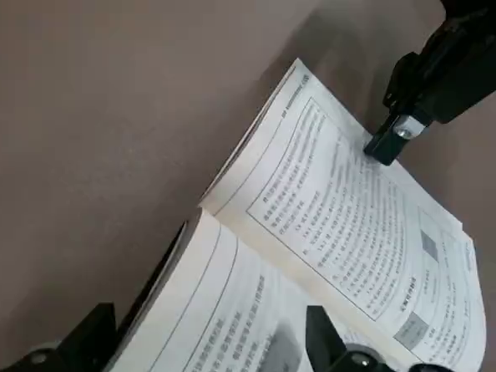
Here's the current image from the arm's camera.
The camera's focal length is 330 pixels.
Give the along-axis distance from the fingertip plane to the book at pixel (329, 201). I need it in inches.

2.8

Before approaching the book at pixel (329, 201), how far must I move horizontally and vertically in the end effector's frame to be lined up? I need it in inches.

right 2.9, up 1.8

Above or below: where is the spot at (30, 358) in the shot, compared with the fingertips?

below

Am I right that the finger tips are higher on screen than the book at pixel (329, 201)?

no

